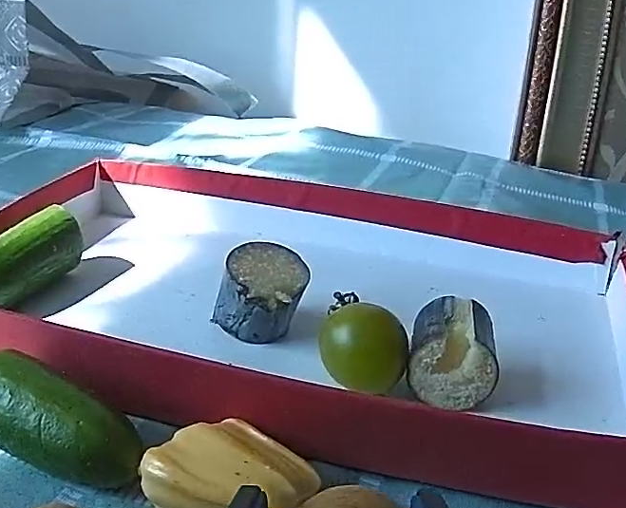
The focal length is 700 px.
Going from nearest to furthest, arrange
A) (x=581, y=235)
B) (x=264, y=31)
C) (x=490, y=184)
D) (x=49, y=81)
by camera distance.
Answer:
(x=581, y=235), (x=490, y=184), (x=49, y=81), (x=264, y=31)

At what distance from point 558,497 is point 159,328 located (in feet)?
0.592

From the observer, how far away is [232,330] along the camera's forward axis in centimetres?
30.1

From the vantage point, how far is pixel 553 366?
30.1cm

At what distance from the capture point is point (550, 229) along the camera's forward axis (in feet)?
1.224

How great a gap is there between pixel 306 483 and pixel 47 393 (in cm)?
8.7

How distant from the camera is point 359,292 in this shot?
0.350 meters

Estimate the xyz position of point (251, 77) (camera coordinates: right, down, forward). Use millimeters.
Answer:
(-75, -216, 848)

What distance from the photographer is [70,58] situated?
63.3 cm

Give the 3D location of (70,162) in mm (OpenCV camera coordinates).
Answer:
(-186, -73, 524)

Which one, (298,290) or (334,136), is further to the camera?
(334,136)

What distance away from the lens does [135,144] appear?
0.546 m

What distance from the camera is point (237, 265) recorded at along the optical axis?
29.3 centimetres

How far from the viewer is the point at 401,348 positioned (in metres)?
0.263

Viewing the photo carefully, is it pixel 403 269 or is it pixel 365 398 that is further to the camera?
pixel 403 269

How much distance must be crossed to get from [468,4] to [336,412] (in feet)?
2.007

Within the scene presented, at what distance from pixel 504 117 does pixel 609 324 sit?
1.471ft

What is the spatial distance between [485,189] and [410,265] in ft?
0.598

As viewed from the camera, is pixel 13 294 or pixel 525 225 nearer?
pixel 13 294

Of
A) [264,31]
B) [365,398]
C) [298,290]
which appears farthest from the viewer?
[264,31]

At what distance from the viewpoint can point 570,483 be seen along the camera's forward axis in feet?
0.692

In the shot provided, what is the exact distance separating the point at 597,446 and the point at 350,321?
103 mm

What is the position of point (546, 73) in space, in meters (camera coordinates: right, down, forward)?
(0.221, -0.177, 0.644)
